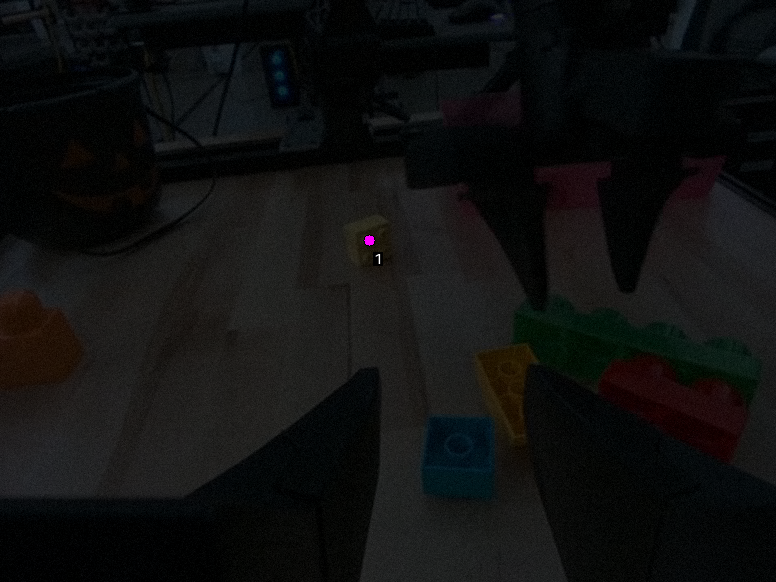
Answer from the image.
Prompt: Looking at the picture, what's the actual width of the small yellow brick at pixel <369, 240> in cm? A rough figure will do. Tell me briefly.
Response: Just about 4 centimeters.

